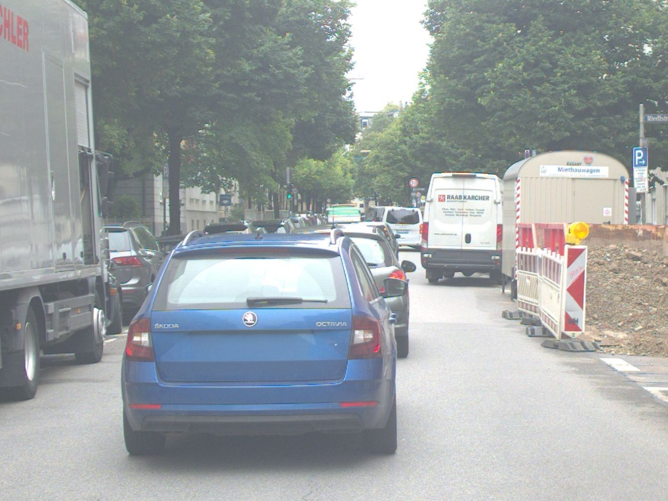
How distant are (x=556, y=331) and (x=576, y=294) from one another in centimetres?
201

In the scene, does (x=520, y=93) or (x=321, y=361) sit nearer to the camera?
(x=321, y=361)

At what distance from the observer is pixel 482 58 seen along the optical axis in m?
49.2

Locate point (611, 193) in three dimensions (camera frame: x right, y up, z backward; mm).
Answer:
(5293, 1087, -32245)

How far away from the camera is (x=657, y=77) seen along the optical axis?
45580 millimetres

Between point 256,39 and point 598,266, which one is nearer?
point 598,266

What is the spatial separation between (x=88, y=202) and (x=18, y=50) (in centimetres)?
437

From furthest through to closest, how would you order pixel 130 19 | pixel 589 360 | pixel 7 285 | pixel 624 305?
pixel 130 19, pixel 624 305, pixel 589 360, pixel 7 285

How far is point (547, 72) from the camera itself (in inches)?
1753

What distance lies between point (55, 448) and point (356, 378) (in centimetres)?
270

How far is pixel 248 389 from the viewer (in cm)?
996

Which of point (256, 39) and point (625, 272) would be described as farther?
point (256, 39)

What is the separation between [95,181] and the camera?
1866 cm

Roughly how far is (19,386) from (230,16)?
1718 cm

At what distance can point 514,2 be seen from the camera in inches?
1790

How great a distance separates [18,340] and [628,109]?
33.9 metres

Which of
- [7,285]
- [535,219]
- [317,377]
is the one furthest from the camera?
[535,219]

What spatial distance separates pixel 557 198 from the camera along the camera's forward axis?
32.3m

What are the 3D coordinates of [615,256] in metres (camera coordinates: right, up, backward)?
(3.93, -0.09, -23.62)

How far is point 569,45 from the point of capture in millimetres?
44638

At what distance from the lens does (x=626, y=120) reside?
45038mm

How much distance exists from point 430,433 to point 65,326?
4892 mm

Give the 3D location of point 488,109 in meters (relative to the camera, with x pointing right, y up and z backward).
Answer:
(4.23, 3.85, -46.56)
